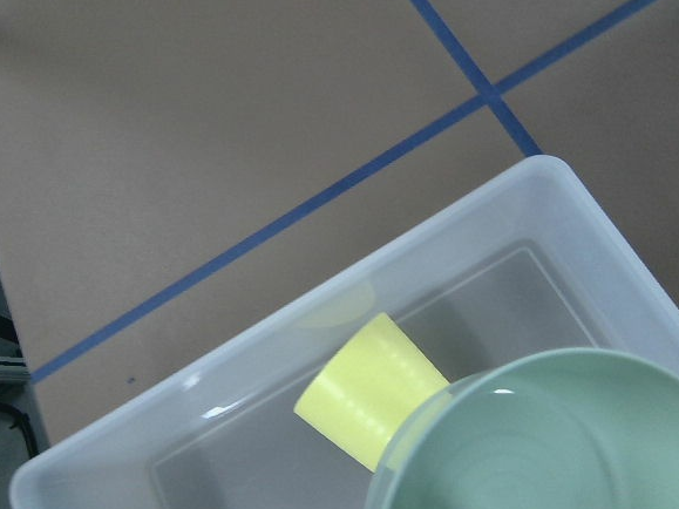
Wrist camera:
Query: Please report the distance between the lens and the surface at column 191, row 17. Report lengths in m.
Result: about 0.452 meters
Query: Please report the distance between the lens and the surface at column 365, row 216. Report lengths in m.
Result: about 0.371 meters
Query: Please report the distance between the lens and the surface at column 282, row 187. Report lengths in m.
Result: about 0.393 meters
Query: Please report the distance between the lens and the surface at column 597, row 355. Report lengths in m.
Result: about 0.188 meters
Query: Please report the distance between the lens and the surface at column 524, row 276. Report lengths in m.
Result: about 0.334 meters
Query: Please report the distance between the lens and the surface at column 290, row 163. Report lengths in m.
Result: about 0.396 meters
